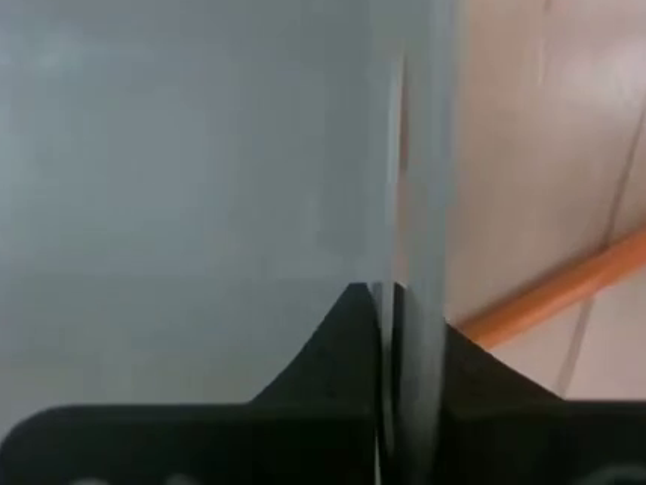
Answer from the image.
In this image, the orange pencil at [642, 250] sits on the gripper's right.
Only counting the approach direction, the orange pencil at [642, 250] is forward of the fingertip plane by 0.8 cm.
